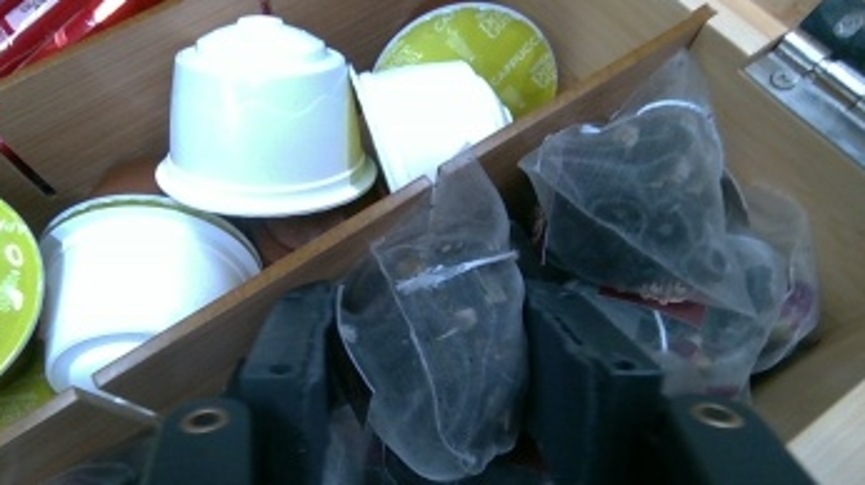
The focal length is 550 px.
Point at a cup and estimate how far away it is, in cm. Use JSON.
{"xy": [268, 158], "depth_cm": 11.2}
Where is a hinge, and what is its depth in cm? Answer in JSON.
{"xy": [833, 68], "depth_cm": 10.6}
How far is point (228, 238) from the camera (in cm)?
12.5
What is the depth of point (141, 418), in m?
0.096
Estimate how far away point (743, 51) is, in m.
0.109
